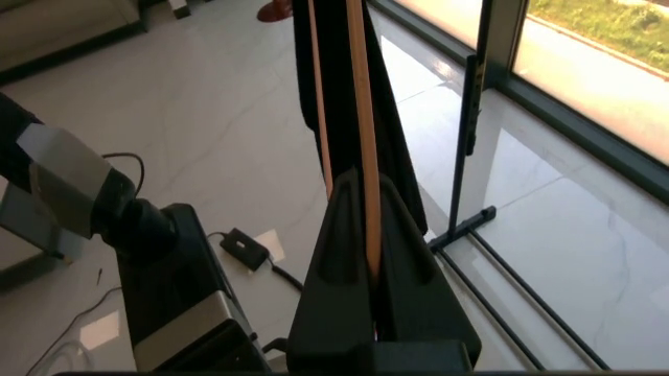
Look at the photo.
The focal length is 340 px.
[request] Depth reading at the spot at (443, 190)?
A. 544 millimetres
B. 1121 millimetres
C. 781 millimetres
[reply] B
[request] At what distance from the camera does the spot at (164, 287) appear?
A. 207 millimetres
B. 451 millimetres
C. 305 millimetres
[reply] B
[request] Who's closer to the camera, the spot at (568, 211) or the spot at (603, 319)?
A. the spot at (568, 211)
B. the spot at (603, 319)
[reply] B
